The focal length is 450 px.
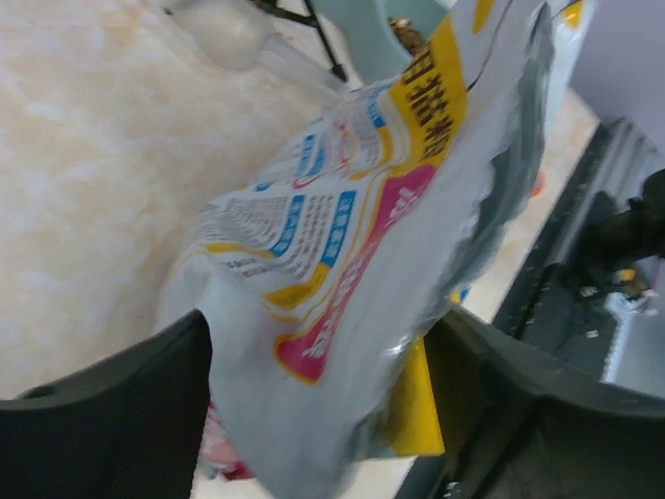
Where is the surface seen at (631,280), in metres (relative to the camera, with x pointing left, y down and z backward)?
(-0.398, 0.041, -0.597)

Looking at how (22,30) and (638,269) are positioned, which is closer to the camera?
(22,30)

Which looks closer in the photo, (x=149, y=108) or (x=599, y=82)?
(x=149, y=108)

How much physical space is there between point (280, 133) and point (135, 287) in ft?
0.65

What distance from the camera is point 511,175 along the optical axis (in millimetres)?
111

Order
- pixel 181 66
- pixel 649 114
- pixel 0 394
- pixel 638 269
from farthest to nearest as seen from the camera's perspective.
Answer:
pixel 649 114
pixel 638 269
pixel 181 66
pixel 0 394

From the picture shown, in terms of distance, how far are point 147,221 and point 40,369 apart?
0.413 ft

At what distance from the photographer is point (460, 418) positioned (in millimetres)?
115

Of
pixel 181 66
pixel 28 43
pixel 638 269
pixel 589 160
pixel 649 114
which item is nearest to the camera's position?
pixel 28 43

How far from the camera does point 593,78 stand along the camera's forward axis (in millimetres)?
757

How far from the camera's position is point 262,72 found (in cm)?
45.3

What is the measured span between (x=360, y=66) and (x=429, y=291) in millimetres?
462

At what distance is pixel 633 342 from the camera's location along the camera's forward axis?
565 mm

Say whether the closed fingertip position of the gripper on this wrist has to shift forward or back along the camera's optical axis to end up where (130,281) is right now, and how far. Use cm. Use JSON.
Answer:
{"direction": "forward", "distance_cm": 18.0}

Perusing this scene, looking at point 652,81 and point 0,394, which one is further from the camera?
point 652,81

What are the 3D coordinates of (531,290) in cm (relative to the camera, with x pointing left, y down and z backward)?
(-23.3, 4.8, -52.8)

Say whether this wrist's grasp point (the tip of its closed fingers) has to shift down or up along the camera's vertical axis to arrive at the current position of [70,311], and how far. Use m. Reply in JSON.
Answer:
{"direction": "down", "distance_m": 0.023}

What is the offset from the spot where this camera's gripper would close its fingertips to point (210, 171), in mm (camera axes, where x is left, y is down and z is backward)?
(104, -88, -240)

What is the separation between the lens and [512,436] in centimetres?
8.4

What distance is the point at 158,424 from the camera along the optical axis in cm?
9.3

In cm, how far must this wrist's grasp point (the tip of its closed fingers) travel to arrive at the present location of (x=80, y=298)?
23.8

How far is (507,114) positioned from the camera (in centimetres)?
11.2

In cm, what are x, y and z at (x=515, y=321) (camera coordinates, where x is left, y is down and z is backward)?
(-20.4, 8.0, -50.1)

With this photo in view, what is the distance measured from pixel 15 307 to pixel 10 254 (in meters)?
0.04

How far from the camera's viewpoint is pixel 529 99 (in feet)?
0.38

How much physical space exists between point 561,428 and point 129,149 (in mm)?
373

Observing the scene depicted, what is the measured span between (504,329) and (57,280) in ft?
1.38
